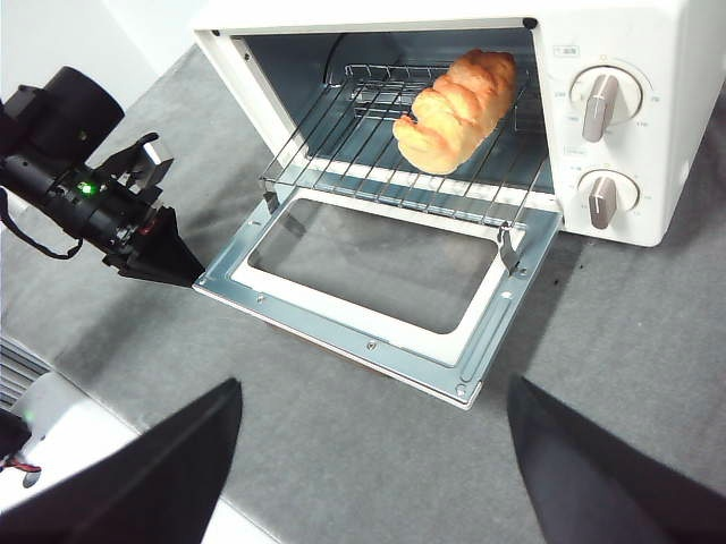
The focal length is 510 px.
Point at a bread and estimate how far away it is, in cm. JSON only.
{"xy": [457, 112], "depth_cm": 36.6}
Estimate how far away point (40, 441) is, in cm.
49.2
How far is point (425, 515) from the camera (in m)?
0.330
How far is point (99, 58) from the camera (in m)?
1.336
